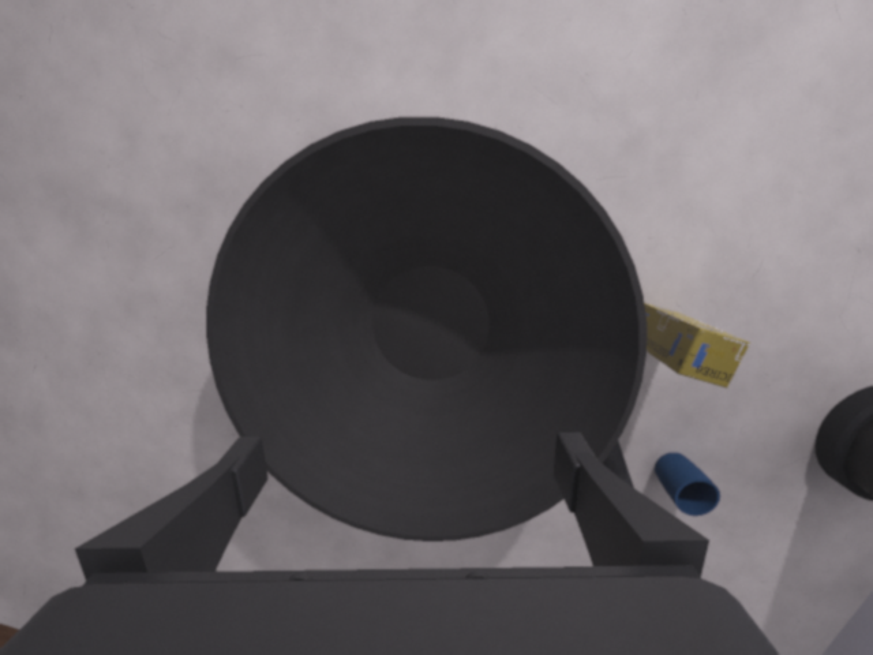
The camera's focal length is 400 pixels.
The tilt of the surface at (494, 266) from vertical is 50°.
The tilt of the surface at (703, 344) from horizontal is 1°.
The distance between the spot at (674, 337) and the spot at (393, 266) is 18.8 cm.
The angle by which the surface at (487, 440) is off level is 43°.
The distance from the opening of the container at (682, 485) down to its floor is 3.1 cm.
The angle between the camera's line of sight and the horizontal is 75°.
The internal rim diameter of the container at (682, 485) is 2.7 cm.
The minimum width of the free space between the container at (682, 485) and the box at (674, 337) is 8.8 cm.
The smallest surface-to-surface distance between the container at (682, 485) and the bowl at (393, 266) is 9.5 cm.
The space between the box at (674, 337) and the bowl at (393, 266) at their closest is 2.0 cm.
